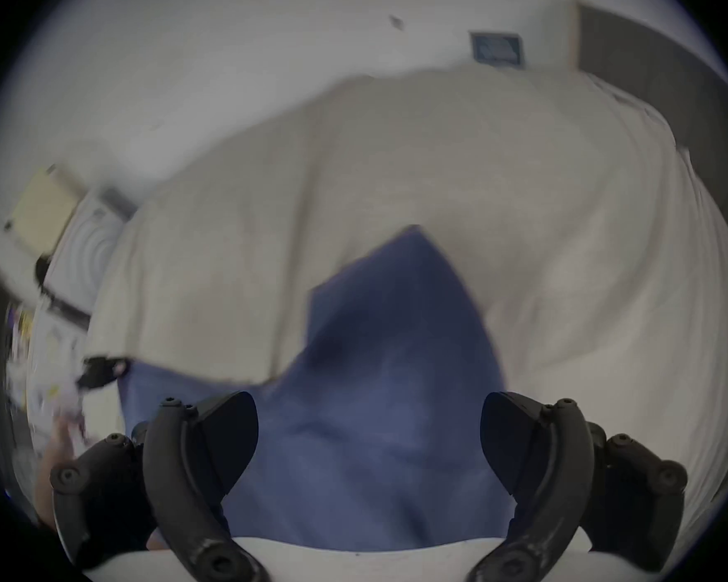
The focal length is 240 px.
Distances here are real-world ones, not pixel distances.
1. Now find how far the spot at pixel (274, 399) is from the spot at pixel (380, 401).
It's about 8.9 centimetres.
2. depth check: the spot at pixel (380, 401) vs the spot at pixel (318, 326), which is farther
The spot at pixel (318, 326) is deeper.
3. Where along the depth axis is the spot at pixel (321, 348), counting from the camera?
I'd estimate 17.5 centimetres.
4. Checking: how far is the spot at pixel (513, 240) from my camera right now?
It's about 16.5 centimetres away.
5. Which is nearer in depth, the spot at pixel (519, 283) or the spot at pixel (426, 247)?
The spot at pixel (519, 283) is nearer the lens.
6. Need depth of the spot at pixel (274, 399) from the camera.
The depth is 17.2 centimetres.
7. Give the 3D distance separating the spot at pixel (318, 326) and the spot at pixel (513, 240).
17.4 centimetres or so.
